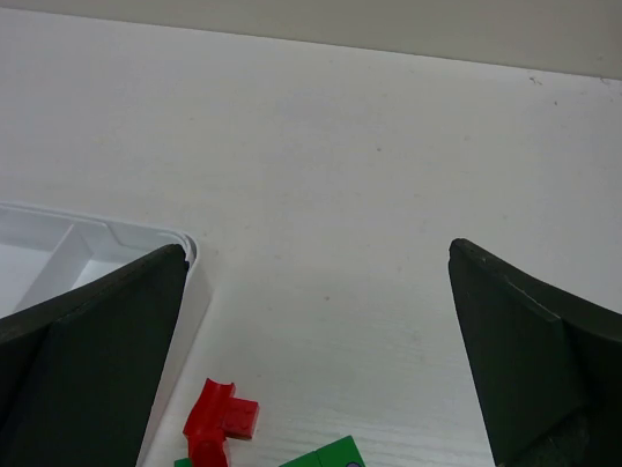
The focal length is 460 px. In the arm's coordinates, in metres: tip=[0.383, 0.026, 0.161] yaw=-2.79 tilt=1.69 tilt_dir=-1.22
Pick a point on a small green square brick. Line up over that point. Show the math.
Small green square brick: at (342, 452)
Where the gripper would land: (314, 419)
Gap right in the image ≈ 0.014 m
Gap up in the image ≈ -0.023 m
Image right, in the arm's axes = (cos(yaw), sin(yaw)) = (cos(-2.79), sin(-2.79)) = (-0.939, -0.344)
Image up, in the arm's axes = (-sin(yaw), cos(yaw)) = (0.344, -0.939)
Move = gap right × image right + gap up × image up = 0.014 × (-0.939, -0.344) + (-0.023) × (0.344, -0.939) = (-0.021, 0.017) m
New position = tip + move = (0.383, 0.026) + (-0.021, 0.017) = (0.362, 0.043) m
Distance to move = √((-0.021)² + 0.017²) = 0.027 m
Already lined up (within 0.02 m)? 0.027 ≥ 0.02, so no
